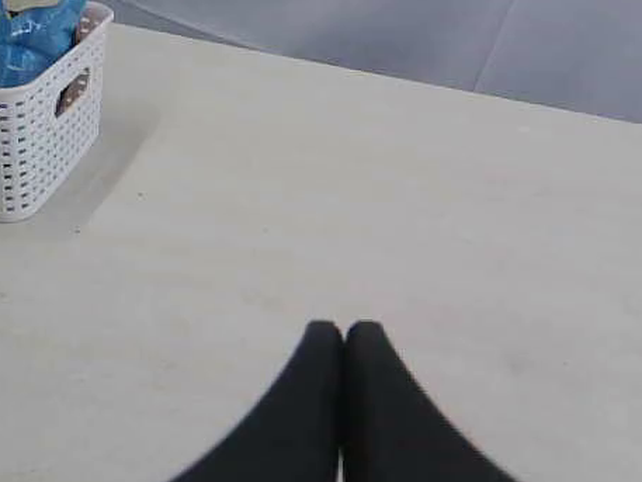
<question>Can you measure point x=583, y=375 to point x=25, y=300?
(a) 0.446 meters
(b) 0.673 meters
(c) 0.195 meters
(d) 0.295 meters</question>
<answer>(d) 0.295 meters</answer>
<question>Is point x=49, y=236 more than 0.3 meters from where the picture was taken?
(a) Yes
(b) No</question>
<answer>(a) Yes</answer>
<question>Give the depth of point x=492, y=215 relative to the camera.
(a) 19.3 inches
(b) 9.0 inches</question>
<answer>(a) 19.3 inches</answer>
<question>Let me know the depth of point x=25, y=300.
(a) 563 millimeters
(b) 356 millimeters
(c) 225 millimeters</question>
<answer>(b) 356 millimeters</answer>
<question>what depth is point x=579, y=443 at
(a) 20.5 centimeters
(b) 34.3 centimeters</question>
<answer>(b) 34.3 centimeters</answer>
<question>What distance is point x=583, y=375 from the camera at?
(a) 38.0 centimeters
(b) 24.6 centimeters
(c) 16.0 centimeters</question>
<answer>(a) 38.0 centimeters</answer>
